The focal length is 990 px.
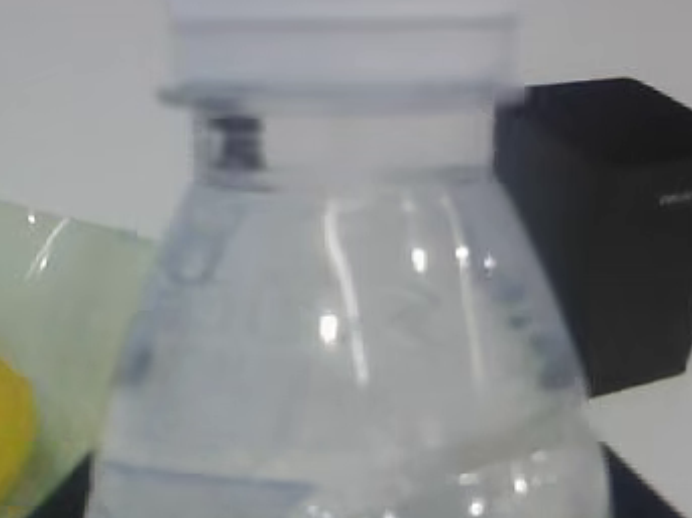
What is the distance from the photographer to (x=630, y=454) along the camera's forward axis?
36.3 centimetres

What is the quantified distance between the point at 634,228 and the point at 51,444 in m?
0.215

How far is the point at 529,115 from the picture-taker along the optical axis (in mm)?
369

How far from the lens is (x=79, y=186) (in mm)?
502

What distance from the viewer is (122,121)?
575mm

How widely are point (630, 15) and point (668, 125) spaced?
487 mm

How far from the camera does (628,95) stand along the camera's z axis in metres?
0.405

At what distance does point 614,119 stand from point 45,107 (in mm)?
347

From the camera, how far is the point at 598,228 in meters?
0.345

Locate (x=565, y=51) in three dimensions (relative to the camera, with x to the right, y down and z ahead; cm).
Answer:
(16.3, -15.4, 73.9)

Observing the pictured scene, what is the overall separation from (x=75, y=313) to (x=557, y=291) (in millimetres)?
176

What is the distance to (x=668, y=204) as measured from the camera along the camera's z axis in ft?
1.163

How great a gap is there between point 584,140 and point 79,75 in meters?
0.378

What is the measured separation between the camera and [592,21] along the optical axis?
0.805 meters

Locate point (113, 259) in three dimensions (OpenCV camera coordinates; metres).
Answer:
(-0.086, 0.000, 0.367)

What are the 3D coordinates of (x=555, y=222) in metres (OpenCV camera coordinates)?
(0.074, -0.013, 0.352)

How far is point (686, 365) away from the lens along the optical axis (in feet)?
1.360
